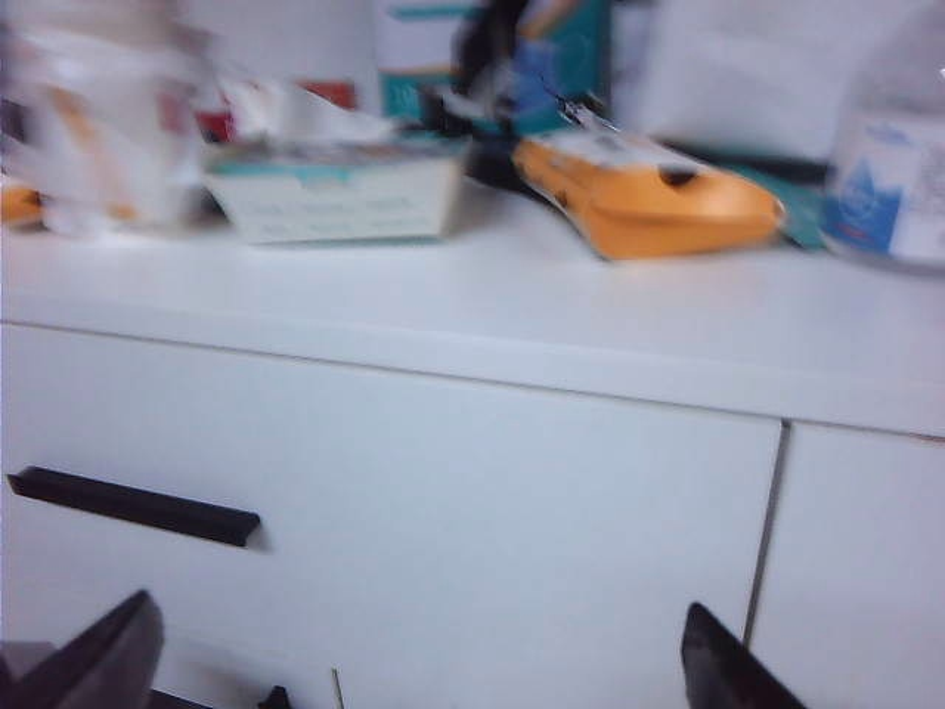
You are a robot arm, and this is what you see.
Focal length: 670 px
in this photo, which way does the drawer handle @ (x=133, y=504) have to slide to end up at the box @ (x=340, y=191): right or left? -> right
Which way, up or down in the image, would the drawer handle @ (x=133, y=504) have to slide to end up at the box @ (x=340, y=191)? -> up
